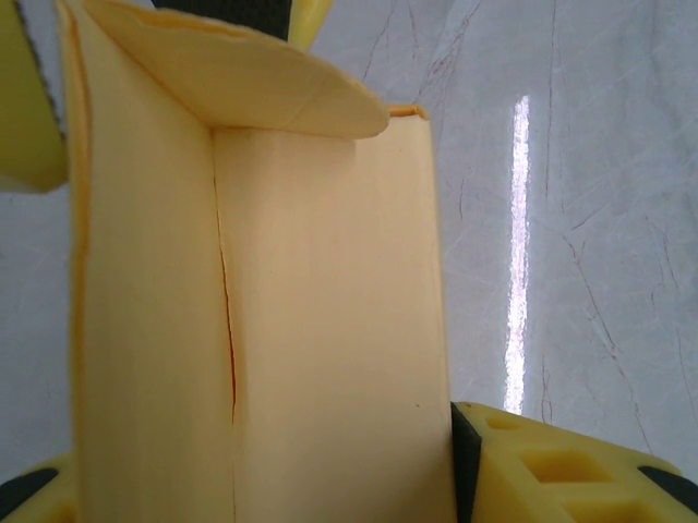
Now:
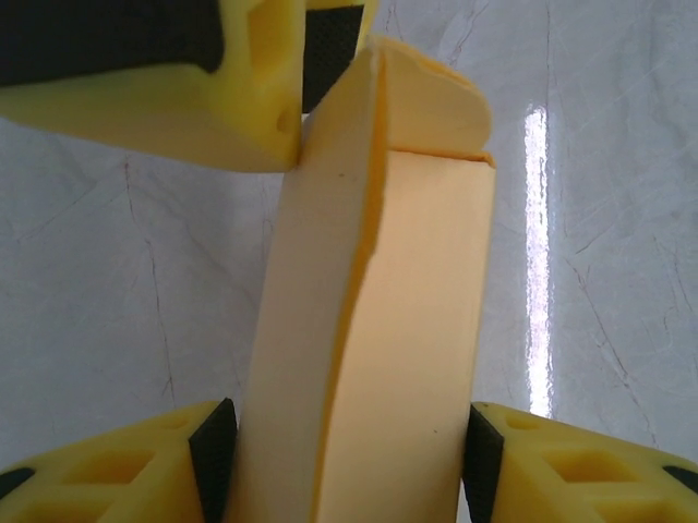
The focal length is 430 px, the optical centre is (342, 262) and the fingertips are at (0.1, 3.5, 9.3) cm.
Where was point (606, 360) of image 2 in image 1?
[596, 332]
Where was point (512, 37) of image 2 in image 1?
[519, 13]
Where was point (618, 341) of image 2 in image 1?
[608, 315]
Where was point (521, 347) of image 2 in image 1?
[517, 318]
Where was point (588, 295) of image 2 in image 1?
[581, 270]
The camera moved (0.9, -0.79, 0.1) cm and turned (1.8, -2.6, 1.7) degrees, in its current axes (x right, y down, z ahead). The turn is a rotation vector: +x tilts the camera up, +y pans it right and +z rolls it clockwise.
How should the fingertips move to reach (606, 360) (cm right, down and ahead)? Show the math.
Same point in image 1: (596, 332)
Lens distortion: small
With the camera's turn undone = (596, 332) rotated by (-1.8, 2.6, -1.7) degrees = (627, 340)
Parallax in x = 627 - 606 = 21 px
Pixels from centre = 627 - 342 = 285 px
Depth = (focal length · move right - pixels from centre · move ahead) / parallax = (430 · 0.9 - 285 · 0.1) / 21 = (387 - 28.5) / 21 = 358.5 / 21 = 17.1 cm
Right of the camera ≈ 10.7 cm
Down from the camera ≈ 3.9 cm
Offset = (right, down, depth) - fingertips = (10.7, 3.9, 17.1) - (0.1, 3.5, 9.3) = (10.6, 0.4, 7.8) cm
If I closed now, would that point be between the fingertips? no
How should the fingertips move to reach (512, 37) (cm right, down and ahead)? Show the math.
Same point in image 1: (519, 13)
Lens distortion: small
With the camera's turn undone = (519, 13) rotated by (-1.8, 2.6, -1.7) degrees = (532, 21)
Parallax in x = 532 - 512 = 20 px
Pixels from centre = 532 - 342 = 190 px
Depth = (focal length · move right - pixels from centre · move ahead) / parallax = (430 · 0.9 - 190 · 0.1) / 20 = (387 - 19) / 20 = 368 / 20 = 18.4 cm
Right of the camera ≈ 7.3 cm
Down from the camera ≈ -9.8 cm
Offset = (right, down, depth) - fingertips = (7.3, -9.8, 18.4) - (0.1, 3.5, 9.3) = (7.2, -13.3, 9.1) cm
If I closed now, would that point be between the fingertips? no
